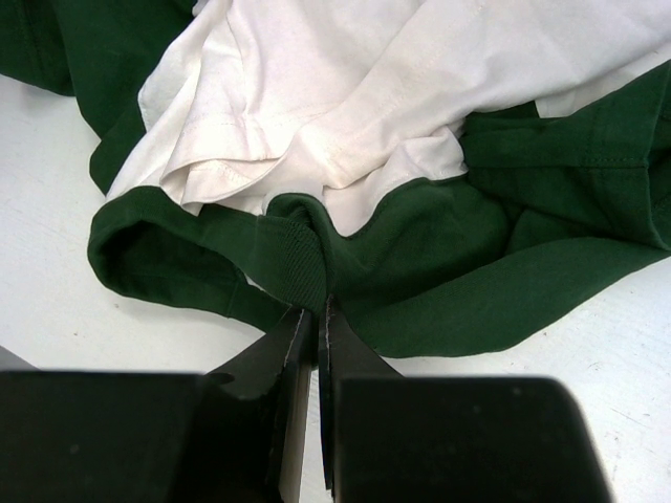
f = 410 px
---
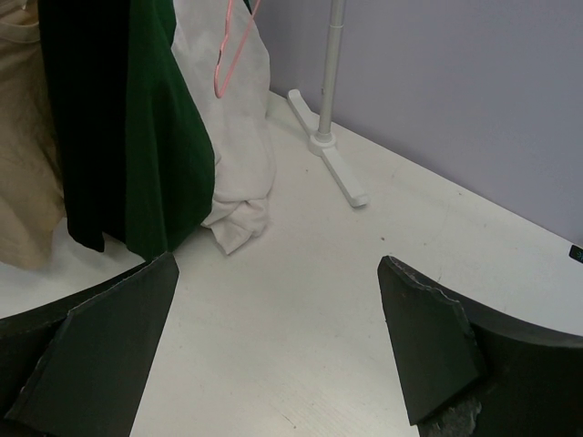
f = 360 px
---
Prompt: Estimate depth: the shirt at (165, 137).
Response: ~16.0 inches

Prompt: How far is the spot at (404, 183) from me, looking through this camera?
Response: ~28.0 inches

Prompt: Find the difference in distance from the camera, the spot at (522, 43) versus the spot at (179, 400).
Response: ~2.7 inches

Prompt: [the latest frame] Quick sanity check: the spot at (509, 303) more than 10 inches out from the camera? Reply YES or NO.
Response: YES

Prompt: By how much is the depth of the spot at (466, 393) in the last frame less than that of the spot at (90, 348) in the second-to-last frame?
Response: 8.2 inches

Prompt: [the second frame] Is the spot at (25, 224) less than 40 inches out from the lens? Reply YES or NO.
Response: YES

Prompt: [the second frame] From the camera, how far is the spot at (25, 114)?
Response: ~17.5 inches

